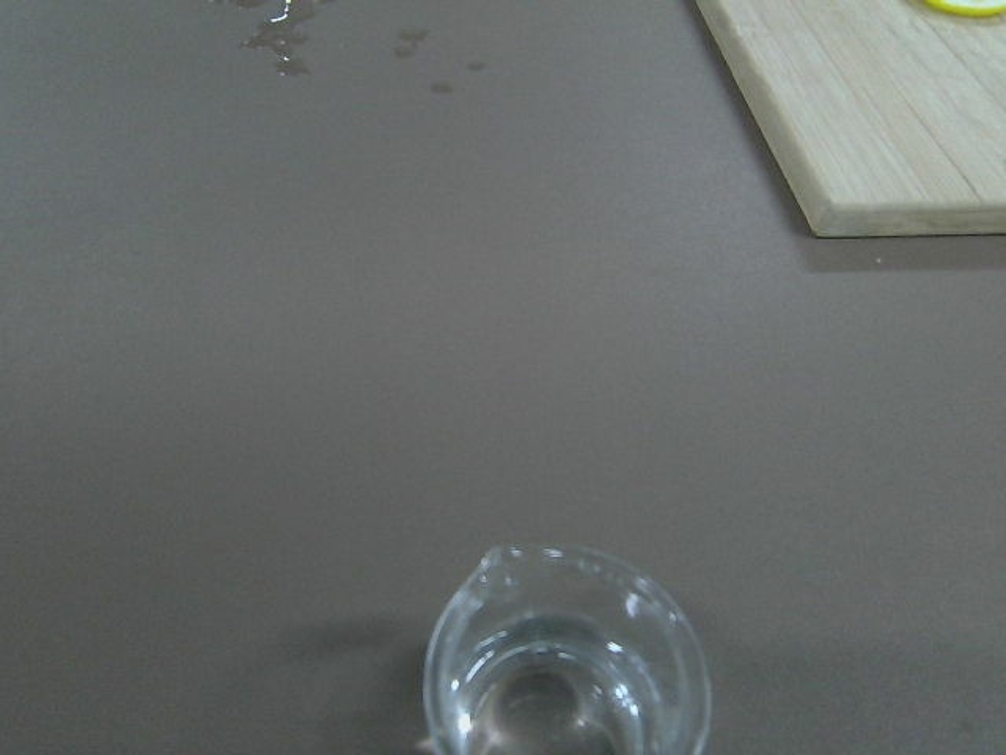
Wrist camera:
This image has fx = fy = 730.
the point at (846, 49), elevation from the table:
1.8 cm.
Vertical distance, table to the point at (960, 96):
1.8 cm.
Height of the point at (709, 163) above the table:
0.0 cm.
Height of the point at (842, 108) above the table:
1.7 cm.
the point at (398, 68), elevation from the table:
0.0 cm.
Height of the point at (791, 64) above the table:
1.7 cm.
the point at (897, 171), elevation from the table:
1.7 cm.
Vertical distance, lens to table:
19.2 cm.
